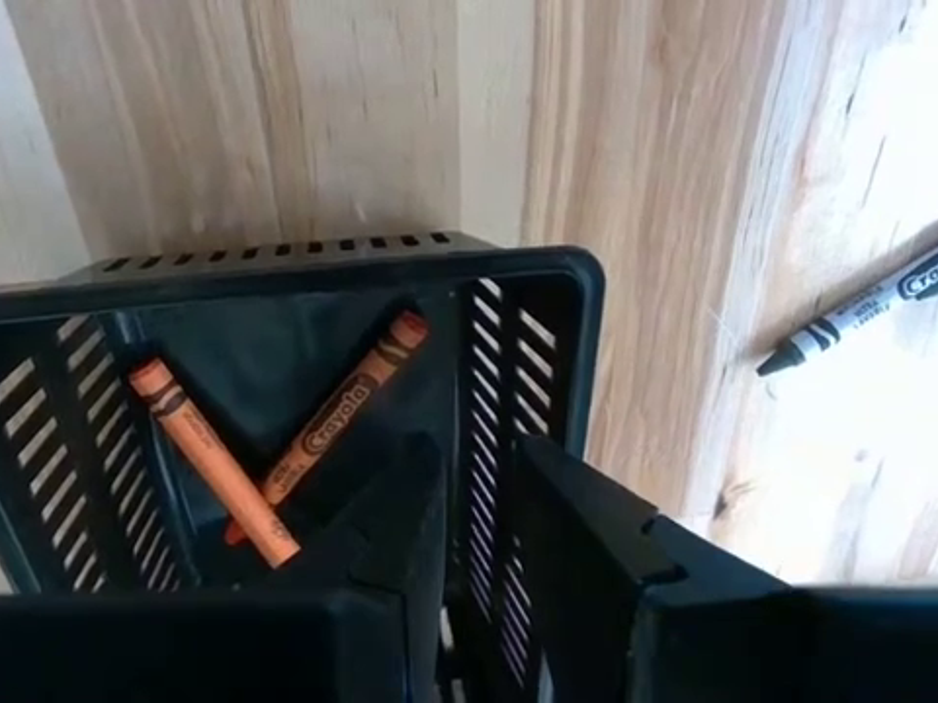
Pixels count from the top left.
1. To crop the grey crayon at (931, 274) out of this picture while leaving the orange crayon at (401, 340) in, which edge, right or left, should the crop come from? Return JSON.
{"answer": "right"}
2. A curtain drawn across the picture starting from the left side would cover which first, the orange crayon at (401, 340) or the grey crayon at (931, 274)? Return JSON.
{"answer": "the orange crayon"}
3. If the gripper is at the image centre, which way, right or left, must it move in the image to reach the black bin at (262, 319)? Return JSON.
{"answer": "left"}
